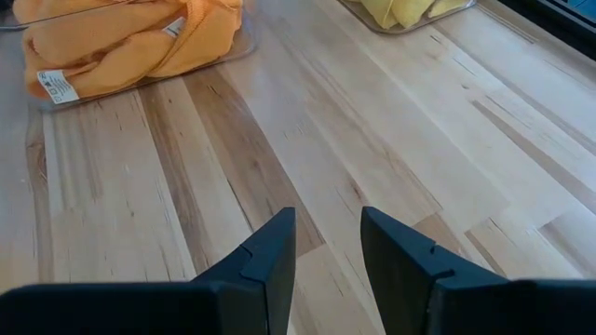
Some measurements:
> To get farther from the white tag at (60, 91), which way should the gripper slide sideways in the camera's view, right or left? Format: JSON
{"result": "right"}
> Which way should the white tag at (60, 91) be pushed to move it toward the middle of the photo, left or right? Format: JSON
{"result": "right"}
